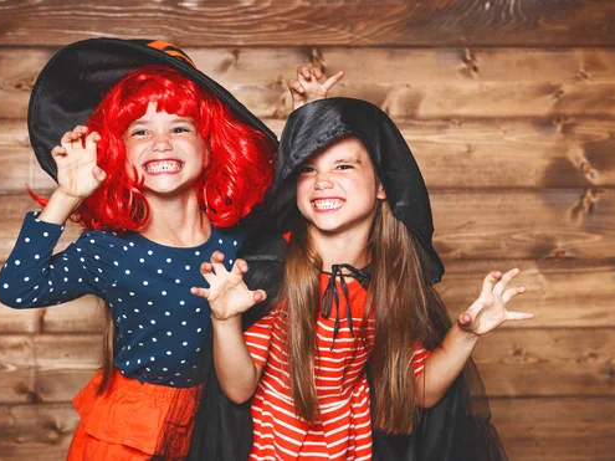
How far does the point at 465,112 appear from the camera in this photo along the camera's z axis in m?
2.20

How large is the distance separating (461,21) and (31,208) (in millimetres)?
1347

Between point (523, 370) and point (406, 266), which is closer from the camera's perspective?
point (406, 266)

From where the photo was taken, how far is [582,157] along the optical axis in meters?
2.24

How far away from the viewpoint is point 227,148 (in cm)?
163

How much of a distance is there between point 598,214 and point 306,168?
116cm

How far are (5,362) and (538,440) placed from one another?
1642mm

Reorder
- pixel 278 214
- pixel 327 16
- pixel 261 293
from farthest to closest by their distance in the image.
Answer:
pixel 327 16 → pixel 278 214 → pixel 261 293

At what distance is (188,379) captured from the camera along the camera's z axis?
1.56m

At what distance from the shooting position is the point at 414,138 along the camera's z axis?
2196 millimetres

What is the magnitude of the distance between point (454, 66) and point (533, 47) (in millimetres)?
245

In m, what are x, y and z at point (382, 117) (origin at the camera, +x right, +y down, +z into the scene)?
(0.15, -0.22, 1.49)

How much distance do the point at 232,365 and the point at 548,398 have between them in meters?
1.31

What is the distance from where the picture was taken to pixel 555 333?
231 centimetres

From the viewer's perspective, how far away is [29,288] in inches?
55.5

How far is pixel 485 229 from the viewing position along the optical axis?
7.34 ft

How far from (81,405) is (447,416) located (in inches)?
31.3

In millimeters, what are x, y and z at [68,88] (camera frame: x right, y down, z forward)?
(-501, -297, 1578)

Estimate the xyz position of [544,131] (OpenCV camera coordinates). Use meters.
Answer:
(0.70, -0.29, 2.23)

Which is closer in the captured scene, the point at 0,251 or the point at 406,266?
the point at 406,266

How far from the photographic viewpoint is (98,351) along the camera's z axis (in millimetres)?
2218

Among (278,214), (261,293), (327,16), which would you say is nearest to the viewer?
(261,293)
